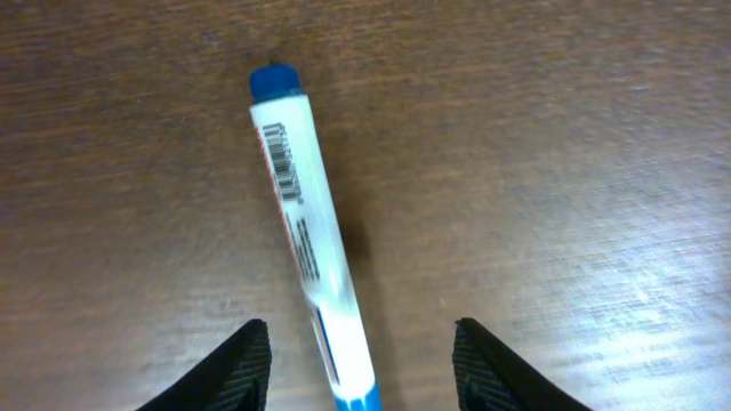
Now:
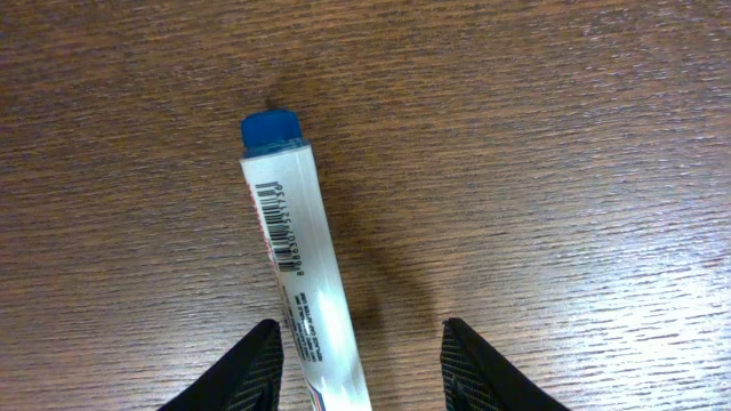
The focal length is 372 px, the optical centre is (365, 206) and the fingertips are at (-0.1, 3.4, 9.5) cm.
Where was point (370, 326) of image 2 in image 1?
[360, 258]
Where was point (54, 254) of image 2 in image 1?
[89, 199]
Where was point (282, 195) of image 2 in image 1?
[285, 135]
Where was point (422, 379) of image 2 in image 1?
[408, 307]
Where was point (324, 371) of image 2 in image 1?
[322, 287]
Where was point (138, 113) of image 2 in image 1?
[162, 73]
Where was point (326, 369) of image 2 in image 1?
[323, 285]
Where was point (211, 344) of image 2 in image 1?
[225, 277]
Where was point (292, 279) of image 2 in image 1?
[294, 207]
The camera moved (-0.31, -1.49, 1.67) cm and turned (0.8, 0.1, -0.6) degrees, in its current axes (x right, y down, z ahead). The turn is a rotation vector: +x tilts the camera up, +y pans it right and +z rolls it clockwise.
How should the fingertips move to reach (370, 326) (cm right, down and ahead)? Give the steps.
Match in image 1: (360, 258)
Lens distortion: small
Corrected for the turn = (360, 258) rotated by (-0.8, -0.1, 0.6) degrees = (359, 263)
Disparity in y = 263 - 326 = -63 px
Pixels from centre = 263 - 206 = 57 px
Depth = (focal length * move down - pixels from centre * move ahead) / disparity = (372 * (-1.49) - 57 * 1.67) / (-63) = (-554.28 - 95.19) / (-63) = -649.47 / (-63) = 10.3 cm
Right of the camera = (x - centre x) * depth / focal length = (370 - 365) * 10.3 / 372 = 0.1 cm
Down from the camera = (y - centre y) * depth / focal length = (326 - 206) * 10.3 / 372 = 3.3 cm
From the fingertips = (right, down, depth) - fingertips = (0.1, 3.3, 10.3) - (-0.1, 3.4, 9.5) = (0.2, -0.1, 0.8) cm
Would the fingertips close on that exact spot? maybe
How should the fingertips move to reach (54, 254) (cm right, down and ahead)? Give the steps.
Match in image 1: (89, 199)
Lens distortion: small
Corrected for the turn = (89, 199) rotated by (-0.8, -0.1, 0.6) degrees = (88, 201)
Disparity in y = 201 - 254 = -53 px
Pixels from centre = 201 - 206 = -5 px
Depth = (focal length * move down - pixels from centre * move ahead) / disparity = (372 * (-1.49) - (-5) * 1.67) / (-53) = (-554.28 - (-8.35)) / (-53) = -545.93 / (-53) = 10.3 cm
Right of the camera ≈ -8.8 cm
Down from the camera ≈ 1.3 cm
From the fingertips = (right, down, depth) - fingertips = (-8.8, 1.3, 10.3) - (-0.1, 3.4, 9.5) = (-8.7, -2.1, 0.8) cm
Would the fingertips close on that exact spot? no
